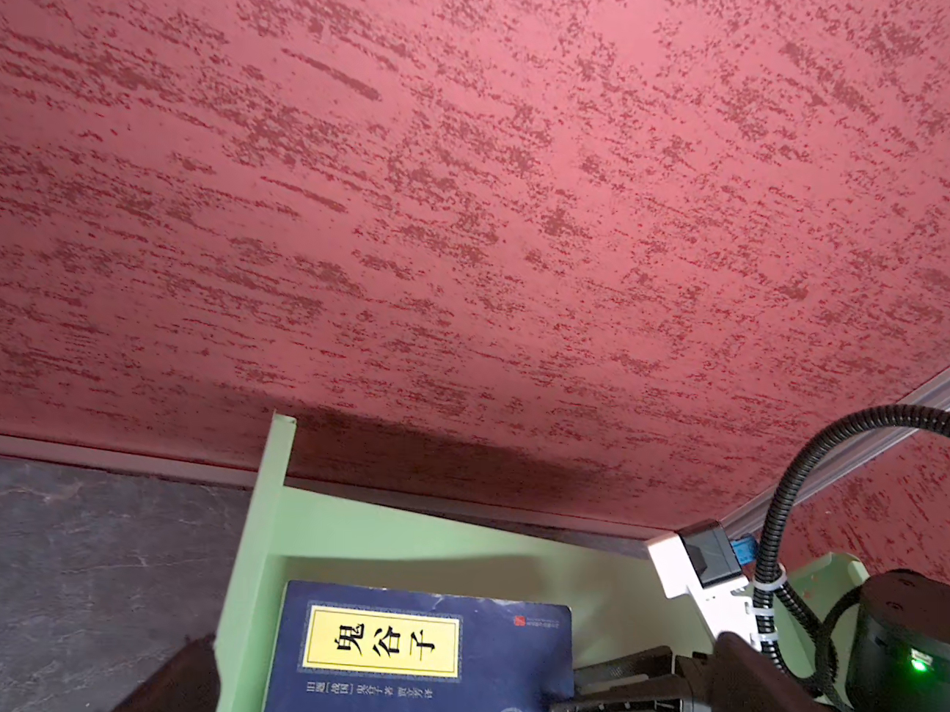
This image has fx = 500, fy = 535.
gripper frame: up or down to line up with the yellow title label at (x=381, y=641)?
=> It's down in the gripper's frame.
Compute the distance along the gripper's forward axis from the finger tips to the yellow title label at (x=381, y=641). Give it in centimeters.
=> That'd be 13.4 cm.
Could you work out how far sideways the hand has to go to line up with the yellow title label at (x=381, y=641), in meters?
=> That's 0.048 m left.
